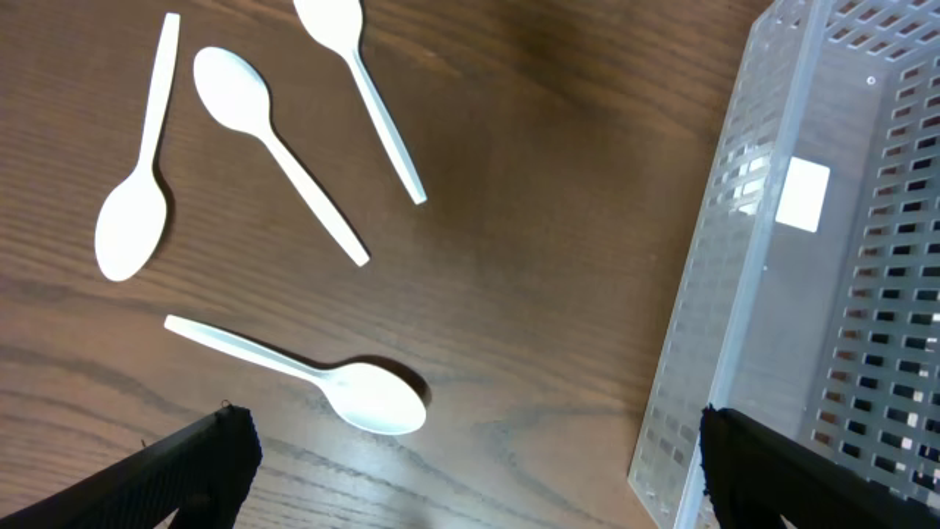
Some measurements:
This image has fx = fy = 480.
Input: What is the distance that the fingertips are from the white plastic spoon at (132,218)?
Output: 28.2 cm
